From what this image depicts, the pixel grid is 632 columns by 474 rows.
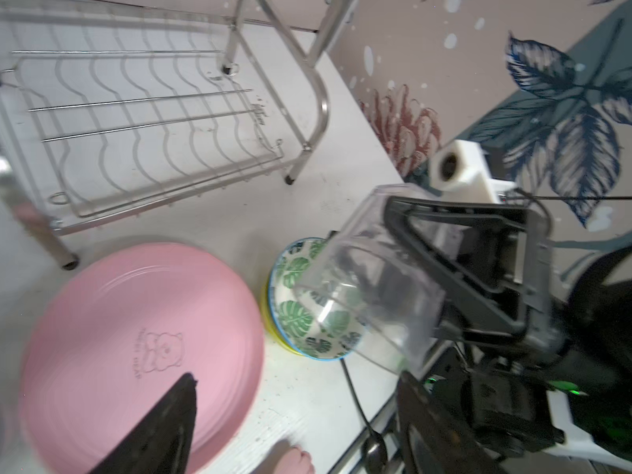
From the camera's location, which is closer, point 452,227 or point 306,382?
point 452,227

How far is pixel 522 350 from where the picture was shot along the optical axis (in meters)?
0.154

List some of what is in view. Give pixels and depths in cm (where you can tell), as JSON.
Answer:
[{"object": "pink plate", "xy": [130, 328], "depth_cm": 24.8}, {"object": "green-leaf bowl", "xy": [299, 287]}, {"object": "clear glass", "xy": [360, 279]}]

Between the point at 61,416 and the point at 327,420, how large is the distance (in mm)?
271

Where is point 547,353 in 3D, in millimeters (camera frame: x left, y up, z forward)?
(-145, -68, 182)

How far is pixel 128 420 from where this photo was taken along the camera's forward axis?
22.4 cm

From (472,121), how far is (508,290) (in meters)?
0.524

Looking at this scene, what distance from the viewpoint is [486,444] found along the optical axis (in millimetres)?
324

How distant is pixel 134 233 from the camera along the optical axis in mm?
300

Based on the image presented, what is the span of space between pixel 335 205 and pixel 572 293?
336 mm

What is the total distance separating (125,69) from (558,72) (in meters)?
0.676

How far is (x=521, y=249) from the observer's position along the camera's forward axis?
0.153 metres

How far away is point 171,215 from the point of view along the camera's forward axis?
33.0cm

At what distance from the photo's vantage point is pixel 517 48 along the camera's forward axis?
47.9cm

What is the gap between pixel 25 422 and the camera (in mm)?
176

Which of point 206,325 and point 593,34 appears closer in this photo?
point 206,325

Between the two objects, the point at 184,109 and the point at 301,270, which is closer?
the point at 301,270

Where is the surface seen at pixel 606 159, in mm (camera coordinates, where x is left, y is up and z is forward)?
(-450, 114, 452)
